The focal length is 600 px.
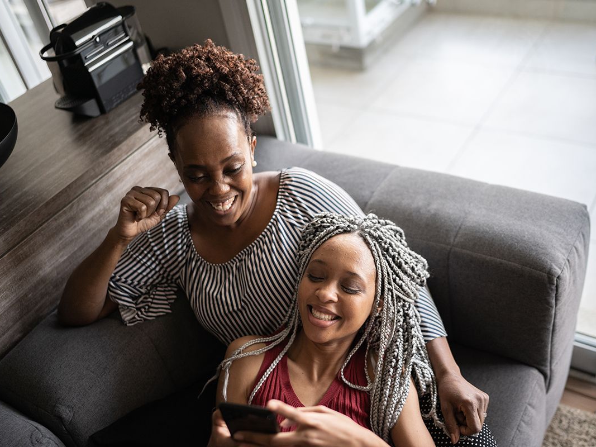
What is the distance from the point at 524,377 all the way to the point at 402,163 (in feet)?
3.84

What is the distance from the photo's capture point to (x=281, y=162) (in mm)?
1755

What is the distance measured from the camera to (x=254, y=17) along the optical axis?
5.74 feet

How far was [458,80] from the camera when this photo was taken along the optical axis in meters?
2.41

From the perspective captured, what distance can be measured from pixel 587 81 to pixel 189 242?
4.60 ft

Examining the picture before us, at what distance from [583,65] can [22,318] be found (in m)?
1.80

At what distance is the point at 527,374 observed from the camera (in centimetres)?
140

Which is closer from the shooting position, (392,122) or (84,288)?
(84,288)

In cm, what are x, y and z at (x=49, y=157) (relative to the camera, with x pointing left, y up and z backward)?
(65, 17, -158)

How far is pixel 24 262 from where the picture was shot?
4.64ft

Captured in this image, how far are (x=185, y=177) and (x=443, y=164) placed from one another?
4.28 ft

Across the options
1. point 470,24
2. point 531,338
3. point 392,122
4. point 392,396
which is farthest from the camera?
point 392,122

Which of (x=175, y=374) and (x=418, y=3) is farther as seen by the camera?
(x=418, y=3)

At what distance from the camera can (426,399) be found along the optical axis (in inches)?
48.4

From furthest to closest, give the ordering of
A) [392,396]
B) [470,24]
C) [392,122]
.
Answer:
[392,122] → [470,24] → [392,396]

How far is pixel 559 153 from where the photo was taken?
2058mm

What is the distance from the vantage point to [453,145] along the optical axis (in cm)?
232

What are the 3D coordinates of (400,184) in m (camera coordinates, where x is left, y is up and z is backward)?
(-0.27, 0.10, -1.57)

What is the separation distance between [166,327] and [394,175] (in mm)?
711

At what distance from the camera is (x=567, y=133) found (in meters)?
2.05

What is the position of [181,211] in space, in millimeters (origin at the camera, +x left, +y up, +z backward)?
(288, 30, -1488)

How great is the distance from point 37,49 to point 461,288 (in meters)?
1.59

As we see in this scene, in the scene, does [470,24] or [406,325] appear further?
[470,24]
